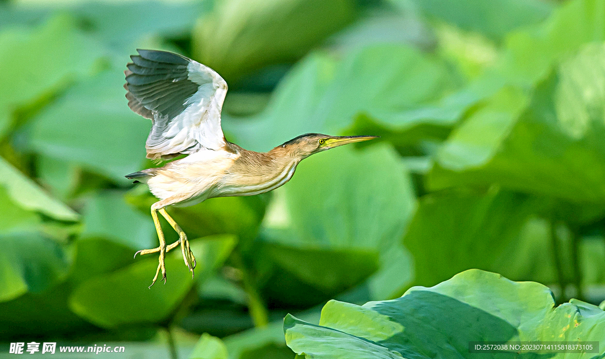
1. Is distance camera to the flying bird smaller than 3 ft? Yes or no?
no
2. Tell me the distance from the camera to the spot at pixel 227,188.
Close to 4 ft.
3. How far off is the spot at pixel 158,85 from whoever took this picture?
That's 4 ft.
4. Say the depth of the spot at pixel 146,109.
Around 4 ft.
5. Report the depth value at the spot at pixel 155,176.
The spot at pixel 155,176 sits about 4 ft away.
